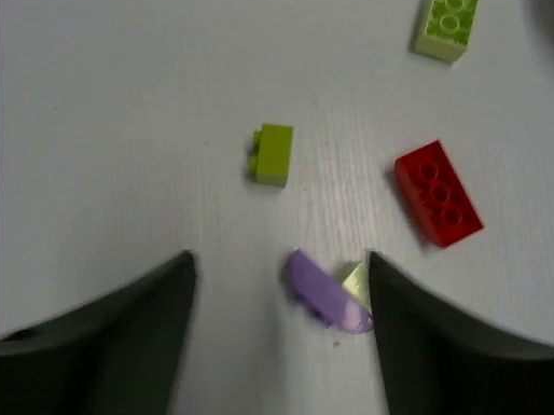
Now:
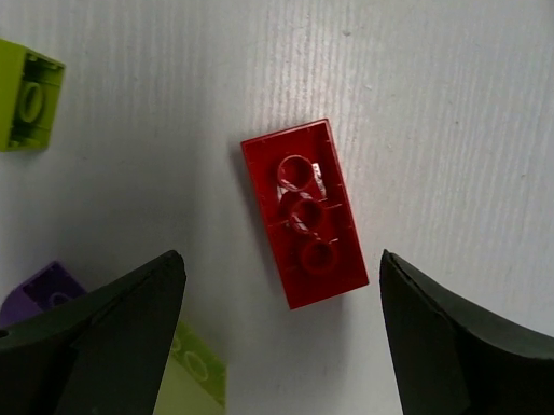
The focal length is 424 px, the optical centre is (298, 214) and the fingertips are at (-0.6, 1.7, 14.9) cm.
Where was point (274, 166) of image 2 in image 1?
[416, 170]
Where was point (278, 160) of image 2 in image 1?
[418, 165]
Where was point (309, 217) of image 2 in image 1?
[440, 195]
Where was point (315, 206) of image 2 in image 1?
[442, 188]
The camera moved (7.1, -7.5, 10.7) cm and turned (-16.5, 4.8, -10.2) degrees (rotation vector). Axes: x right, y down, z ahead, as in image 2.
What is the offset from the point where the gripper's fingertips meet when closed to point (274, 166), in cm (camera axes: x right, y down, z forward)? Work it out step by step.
Match in image 1: (416, 170)
Lens distortion: small
With the camera's turn undone = (416, 170) rotated by (16.5, -4.8, 10.2) degrees = (402, 62)
Shift in x = 402 - 274 = 128 px
Pixels from centre = 402 - 298 = 104 px
Depth = (focal length · move right - pixels from centre · move ahead) / shift = (424 · 7.1 - 104 · 10.7) / 128 = (3010.4 - 1112.8) / 128 = 1897.6 / 128 = 14.8 cm
Right of the camera = (x - centre x) · depth / focal length = (274 - 298) · 14.8 / 424 = -0.8 cm
Down from the camera = (y - centre y) · depth / focal length = (166 - 214) · 14.8 / 424 = -1.7 cm
Offset = (right, down, depth) - fingertips = (-0.8, -1.7, 14.8) - (-0.6, 1.7, 14.9) = (-0.2, -3.4, -0.1) cm
Between the fingers? no
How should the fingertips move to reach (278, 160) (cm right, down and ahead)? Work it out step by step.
Match in image 1: (418, 165)
Lens distortion: small
With the camera's turn undone = (418, 165) rotated by (16.5, -4.8, 10.2) degrees = (406, 57)
Shift in x = 406 - 278 = 128 px
Pixels from centre = 406 - 298 = 108 px
Depth = (focal length · move right - pixels from centre · move ahead) / shift = (424 · 7.1 - 108 · 10.7) / 128 = (3010.4 - 1155.6) / 128 = 1854.8 / 128 = 14.5 cm
Right of the camera = (x - centre x) · depth / focal length = (278 - 298) · 14.5 / 424 = -0.7 cm
Down from the camera = (y - centre y) · depth / focal length = (160 - 214) · 14.5 / 424 = -1.8 cm
Offset = (right, down, depth) - fingertips = (-0.7, -1.8, 14.5) - (-0.6, 1.7, 14.9) = (-0.1, -3.5, -0.4) cm
Between the fingers? no
